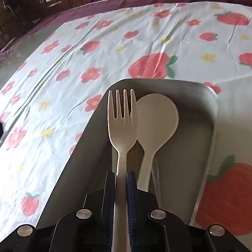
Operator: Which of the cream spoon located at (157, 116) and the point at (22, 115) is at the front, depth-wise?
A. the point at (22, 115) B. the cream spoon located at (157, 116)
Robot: B. the cream spoon located at (157, 116)
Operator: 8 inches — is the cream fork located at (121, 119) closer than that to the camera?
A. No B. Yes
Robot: B. Yes
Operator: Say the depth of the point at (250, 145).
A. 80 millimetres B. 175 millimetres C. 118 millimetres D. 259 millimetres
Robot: B. 175 millimetres
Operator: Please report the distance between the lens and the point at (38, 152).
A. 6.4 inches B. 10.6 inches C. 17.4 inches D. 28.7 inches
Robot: B. 10.6 inches
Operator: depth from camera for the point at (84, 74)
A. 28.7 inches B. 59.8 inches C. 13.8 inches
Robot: C. 13.8 inches
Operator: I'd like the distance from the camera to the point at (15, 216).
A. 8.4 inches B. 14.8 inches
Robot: A. 8.4 inches
